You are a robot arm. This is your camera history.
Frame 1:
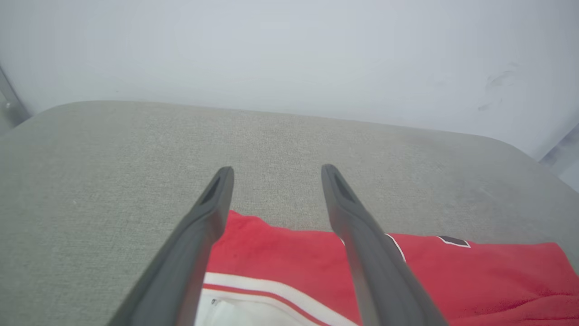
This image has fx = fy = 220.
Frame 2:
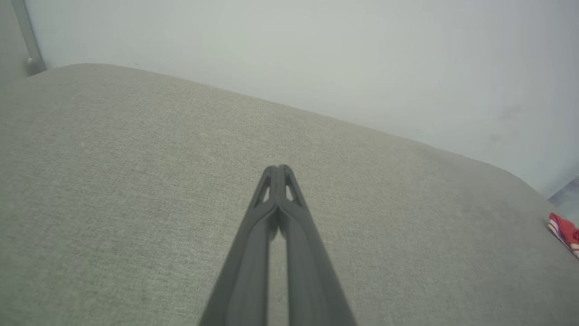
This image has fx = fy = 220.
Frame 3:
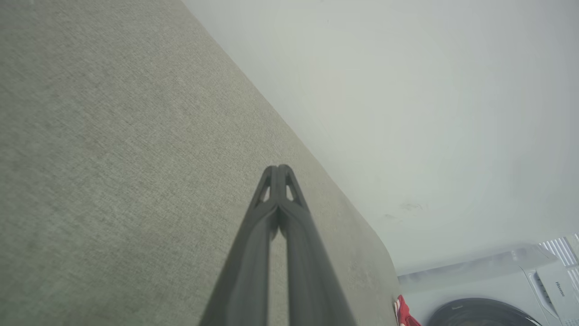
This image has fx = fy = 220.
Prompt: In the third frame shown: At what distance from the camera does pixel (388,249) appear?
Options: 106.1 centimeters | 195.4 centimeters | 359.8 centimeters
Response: 106.1 centimeters

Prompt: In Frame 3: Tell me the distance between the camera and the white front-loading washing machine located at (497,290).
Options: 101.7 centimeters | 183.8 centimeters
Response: 101.7 centimeters

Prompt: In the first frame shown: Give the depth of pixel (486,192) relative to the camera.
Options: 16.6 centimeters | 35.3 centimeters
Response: 35.3 centimeters

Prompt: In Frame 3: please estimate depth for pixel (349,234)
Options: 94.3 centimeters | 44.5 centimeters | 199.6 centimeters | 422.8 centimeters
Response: 44.5 centimeters

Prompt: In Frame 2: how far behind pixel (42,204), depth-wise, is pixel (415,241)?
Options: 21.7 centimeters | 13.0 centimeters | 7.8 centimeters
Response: 7.8 centimeters

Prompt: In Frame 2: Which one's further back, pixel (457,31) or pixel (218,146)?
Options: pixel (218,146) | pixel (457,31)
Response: pixel (457,31)

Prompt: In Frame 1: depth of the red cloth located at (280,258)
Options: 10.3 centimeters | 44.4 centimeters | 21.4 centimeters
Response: 21.4 centimeters

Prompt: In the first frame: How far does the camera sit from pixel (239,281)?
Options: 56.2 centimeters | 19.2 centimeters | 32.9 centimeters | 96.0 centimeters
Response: 19.2 centimeters

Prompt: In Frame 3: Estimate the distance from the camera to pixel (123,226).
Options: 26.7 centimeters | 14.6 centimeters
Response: 14.6 centimeters

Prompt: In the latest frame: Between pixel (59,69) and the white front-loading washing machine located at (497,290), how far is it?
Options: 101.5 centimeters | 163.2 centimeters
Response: 163.2 centimeters

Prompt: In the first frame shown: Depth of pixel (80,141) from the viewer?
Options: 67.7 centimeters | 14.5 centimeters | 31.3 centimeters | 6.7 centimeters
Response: 31.3 centimeters

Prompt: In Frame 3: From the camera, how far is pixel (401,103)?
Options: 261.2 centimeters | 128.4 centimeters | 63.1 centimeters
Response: 63.1 centimeters

